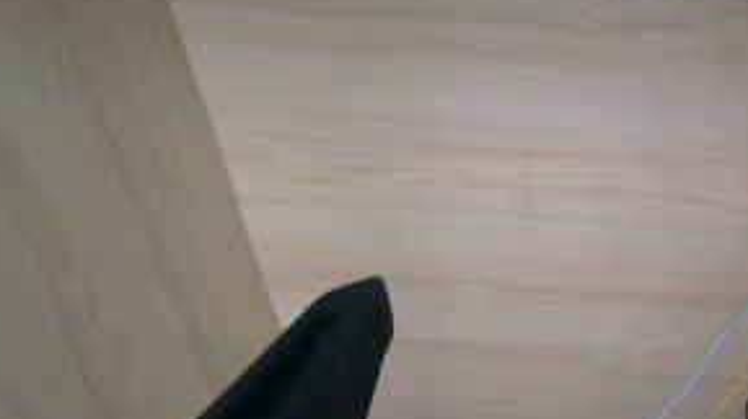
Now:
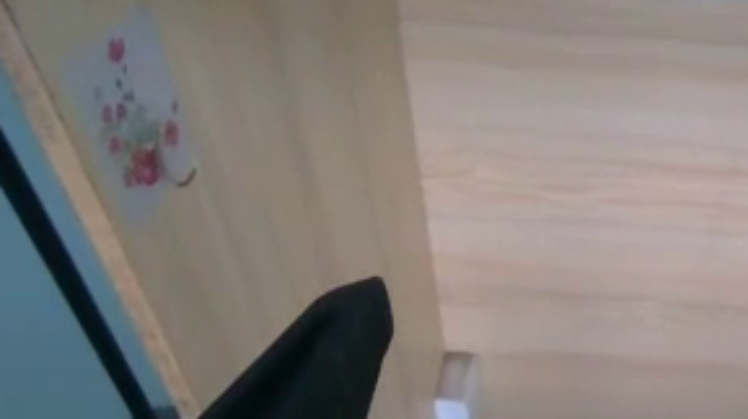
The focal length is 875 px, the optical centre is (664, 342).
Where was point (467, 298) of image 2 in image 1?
[291, 282]
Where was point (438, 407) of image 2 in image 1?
hidden
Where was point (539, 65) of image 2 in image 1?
[315, 46]
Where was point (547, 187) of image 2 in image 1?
[347, 168]
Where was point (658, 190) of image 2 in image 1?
[458, 170]
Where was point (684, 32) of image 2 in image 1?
[451, 11]
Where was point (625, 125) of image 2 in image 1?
[411, 105]
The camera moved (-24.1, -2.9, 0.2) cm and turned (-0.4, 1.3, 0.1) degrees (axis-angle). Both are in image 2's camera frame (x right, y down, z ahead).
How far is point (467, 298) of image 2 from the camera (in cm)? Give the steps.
In image 1: (291, 282)
Lens distortion: small
Corrected for the turn = (291, 282) rotated by (0.4, -1.3, -0.1) degrees = (267, 276)
Disparity in x = 267 - 467 = -200 px
Pixels from centre = 267 - 664 = -397 px
Depth = (focal length · move right - pixels from centre · move ahead) / disparity = (875 · (-24.1) - (-397) · 0.2) / (-200) = (-21087.5 - (-79.4)) / (-200) = -21008.1 / (-200) = 105.0 cm
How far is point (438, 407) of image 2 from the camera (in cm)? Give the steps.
In image 1: hidden, so can't triangulate
Depth ≈ 107.8 cm
